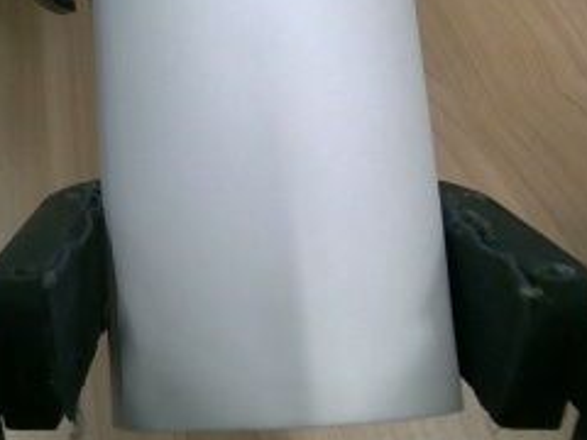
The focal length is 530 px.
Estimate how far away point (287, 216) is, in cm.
7.3
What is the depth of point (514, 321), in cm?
6.7
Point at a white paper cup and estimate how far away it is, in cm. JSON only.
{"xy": [270, 165], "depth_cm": 7.4}
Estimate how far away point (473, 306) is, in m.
0.08
